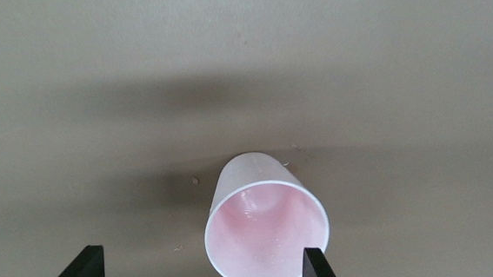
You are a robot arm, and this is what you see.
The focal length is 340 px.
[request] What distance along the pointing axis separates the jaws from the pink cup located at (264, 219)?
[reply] That'd be 4.3 in.
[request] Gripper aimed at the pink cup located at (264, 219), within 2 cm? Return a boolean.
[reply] False
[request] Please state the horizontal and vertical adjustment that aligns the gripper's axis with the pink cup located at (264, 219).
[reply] It's 1.6 in to the right and 0.9 in down.
